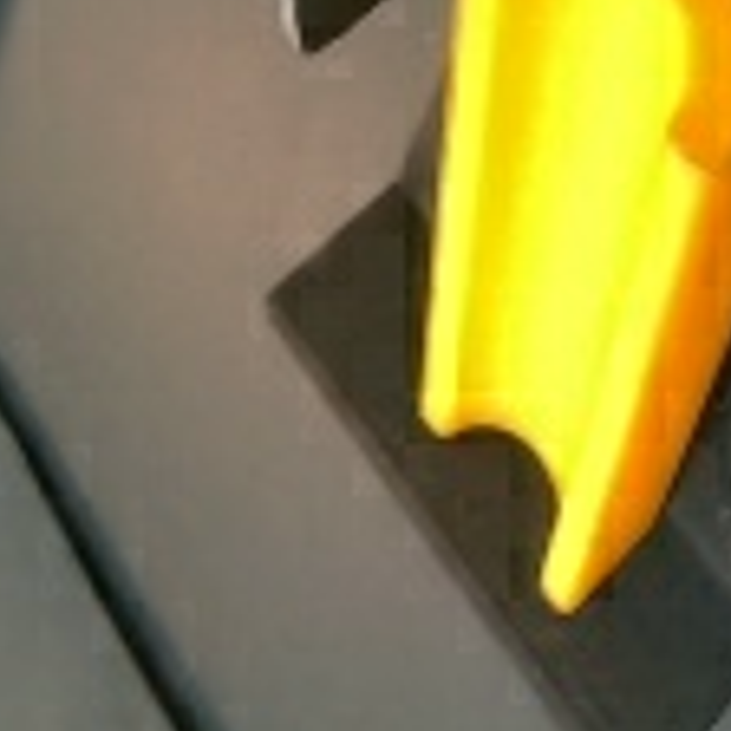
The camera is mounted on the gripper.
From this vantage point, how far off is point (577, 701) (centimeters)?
Point (577, 701) sits about 19.8 centimeters away.

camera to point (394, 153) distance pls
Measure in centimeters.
Looks like 25.9 centimeters.

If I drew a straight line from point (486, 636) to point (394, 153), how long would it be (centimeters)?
Roughly 9.4 centimeters in a straight line.

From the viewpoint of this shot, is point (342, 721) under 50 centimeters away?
yes

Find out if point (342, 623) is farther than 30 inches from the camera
no

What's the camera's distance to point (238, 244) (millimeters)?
It's about 296 millimeters away.

